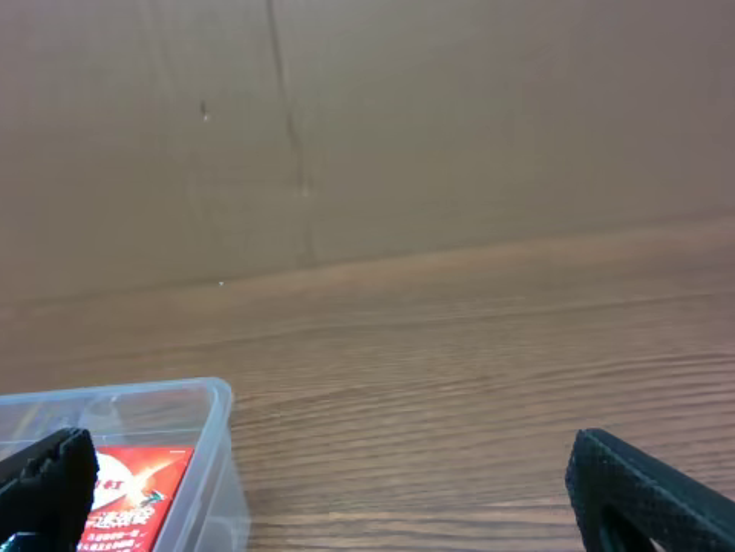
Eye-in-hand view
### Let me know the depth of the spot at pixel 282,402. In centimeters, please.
From the viewpoint of this photo, the spot at pixel 282,402 is 40.9 cm away.

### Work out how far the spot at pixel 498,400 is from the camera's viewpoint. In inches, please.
The spot at pixel 498,400 has a depth from the camera of 14.9 in.

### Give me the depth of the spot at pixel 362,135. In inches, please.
Seen from the camera, the spot at pixel 362,135 lies at a depth of 23.0 in.

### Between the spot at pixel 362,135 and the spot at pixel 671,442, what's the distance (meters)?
The direct distance between the spot at pixel 362,135 and the spot at pixel 671,442 works out to 0.421 m.

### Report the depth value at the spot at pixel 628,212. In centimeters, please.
From where the picture was taken, the spot at pixel 628,212 is about 62.0 cm away.

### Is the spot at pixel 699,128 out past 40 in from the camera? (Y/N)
N

